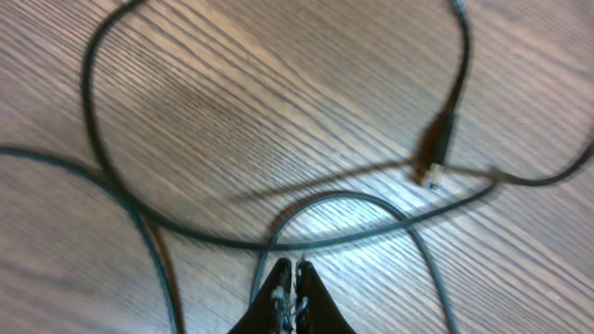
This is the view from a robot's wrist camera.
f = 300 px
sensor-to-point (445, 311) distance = 0.18m
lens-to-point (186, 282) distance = 0.16m
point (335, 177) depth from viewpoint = 0.18m
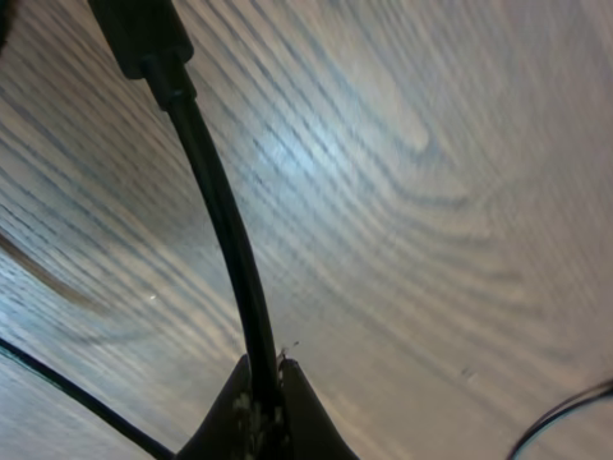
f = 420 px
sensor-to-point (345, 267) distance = 0.21m
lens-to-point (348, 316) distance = 0.22m
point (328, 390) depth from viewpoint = 0.24m
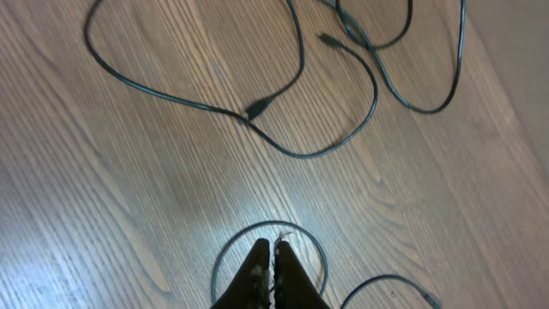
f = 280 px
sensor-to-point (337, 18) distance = 0.37m
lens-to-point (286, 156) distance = 0.34m
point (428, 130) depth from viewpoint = 0.39m
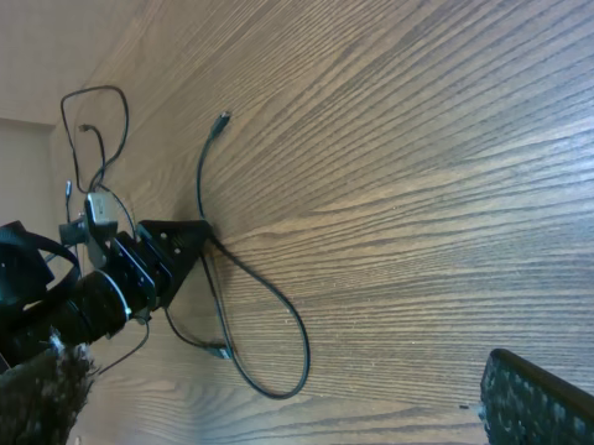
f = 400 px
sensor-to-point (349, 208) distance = 0.33m
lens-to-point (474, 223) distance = 0.26m
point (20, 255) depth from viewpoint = 0.31m
